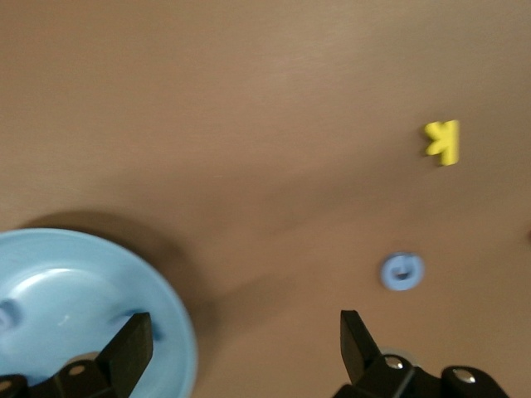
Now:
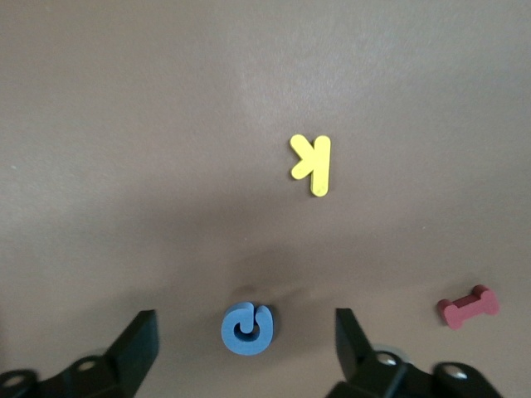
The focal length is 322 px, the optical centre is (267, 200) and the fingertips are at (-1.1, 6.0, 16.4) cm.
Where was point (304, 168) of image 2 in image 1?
[436, 147]
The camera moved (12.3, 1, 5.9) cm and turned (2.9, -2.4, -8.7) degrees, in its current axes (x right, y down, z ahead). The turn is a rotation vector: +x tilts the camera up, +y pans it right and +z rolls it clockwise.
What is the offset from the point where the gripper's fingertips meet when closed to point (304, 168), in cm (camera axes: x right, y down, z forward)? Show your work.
Same point in image 1: (436, 147)
Lens distortion: small
Without the rotation = (436, 147) rotated by (-2.9, 2.4, 8.7) degrees = (458, 190)
Parallax in x = 458 - 304 = 154 px
Pixels from centre = 458 - 267 = 191 px
Depth = (focal length · move right - pixels from centre · move ahead) / parallax = (322 · 12.3 - 191 · 5.9) / 154 = (3960.6 - 1126.9) / 154 = 2833.7 / 154 = 18.4 cm
Right of the camera = (x - centre x) · depth / focal length = (304 - 267) · 18.4 / 322 = 2.1 cm
Down from the camera = (y - centre y) · depth / focal length = (168 - 200) · 18.4 / 322 = -1.8 cm
From the fingertips = (right, down, depth) - fingertips = (2.1, -1.8, 18.4) - (-1.1, 6.0, 16.4) = (3.2, -7.8, 2.0) cm
Would the fingertips close on that exact spot? no
